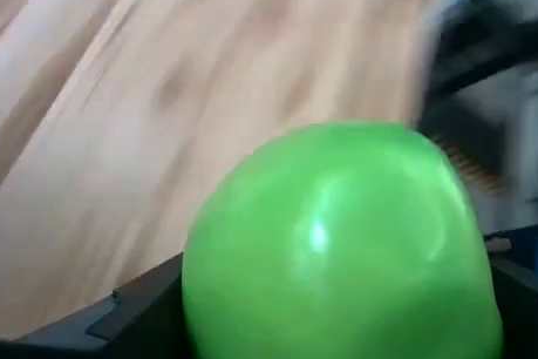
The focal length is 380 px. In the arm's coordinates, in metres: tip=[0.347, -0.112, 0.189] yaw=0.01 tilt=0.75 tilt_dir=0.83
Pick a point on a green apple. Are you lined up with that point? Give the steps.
Green apple: pixel (339, 262)
Where the gripper would land, going straight down: (347, 266)
Offset right in the image ≈ -0.022 m
Offset up in the image ≈ 0.000 m
Image right, in the arm's axes = (cos(yaw), sin(yaw)) = (cos(0.01), sin(0.01)) = (1.000, 0.010)
Image up, in the arm's axes = (-sin(yaw), cos(yaw)) = (-0.010, 1.000)
Move = offset right × image right + offset up × image up = -0.022 × (1.000, 0.010) + 0.000 × (-0.010, 1.000) = (-0.022, 0.000) m
Target = tip + move = (0.347, -0.112) + (-0.022, 0.000) = (0.325, -0.112) m
Length of the move = √((-0.022)² + 0.000²) = 0.022 m
Lined up (within 0.02 m)? 0.022 ≥ 0.02, so no
